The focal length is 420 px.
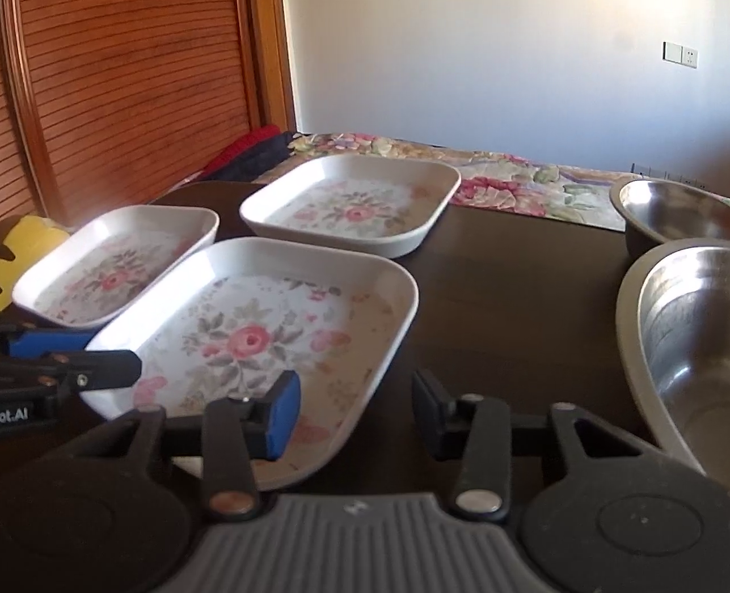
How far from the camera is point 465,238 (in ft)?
0.91

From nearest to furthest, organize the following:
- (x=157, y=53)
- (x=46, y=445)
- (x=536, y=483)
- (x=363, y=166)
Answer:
(x=536, y=483), (x=46, y=445), (x=363, y=166), (x=157, y=53)

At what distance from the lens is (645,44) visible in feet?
4.01

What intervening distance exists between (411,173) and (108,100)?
74.3 centimetres

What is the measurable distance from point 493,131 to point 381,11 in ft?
2.57

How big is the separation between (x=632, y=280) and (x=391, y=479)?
11.6cm

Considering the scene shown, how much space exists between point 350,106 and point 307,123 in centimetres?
29.6

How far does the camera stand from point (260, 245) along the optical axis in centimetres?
24.7

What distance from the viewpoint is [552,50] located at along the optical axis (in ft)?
4.73

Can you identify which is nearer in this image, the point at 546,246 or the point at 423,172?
the point at 546,246

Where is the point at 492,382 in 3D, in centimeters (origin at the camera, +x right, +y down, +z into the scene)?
(5.7, 3.8, 17.8)

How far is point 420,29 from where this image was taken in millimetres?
1629

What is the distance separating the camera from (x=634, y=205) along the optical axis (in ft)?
0.78

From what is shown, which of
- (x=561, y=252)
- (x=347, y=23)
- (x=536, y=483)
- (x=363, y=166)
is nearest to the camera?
(x=536, y=483)

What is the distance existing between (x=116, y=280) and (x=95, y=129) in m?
0.66

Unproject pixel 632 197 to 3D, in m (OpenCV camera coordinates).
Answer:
(0.184, -0.066, 0.240)

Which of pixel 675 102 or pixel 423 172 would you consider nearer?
pixel 423 172

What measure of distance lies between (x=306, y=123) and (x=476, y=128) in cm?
93.3

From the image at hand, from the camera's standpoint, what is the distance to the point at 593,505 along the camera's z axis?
52 mm

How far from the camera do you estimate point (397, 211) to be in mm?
310

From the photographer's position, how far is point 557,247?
0.858 ft

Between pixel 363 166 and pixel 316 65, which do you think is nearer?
pixel 363 166

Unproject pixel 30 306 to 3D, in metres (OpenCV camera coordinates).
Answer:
(-0.246, 0.010, 0.236)
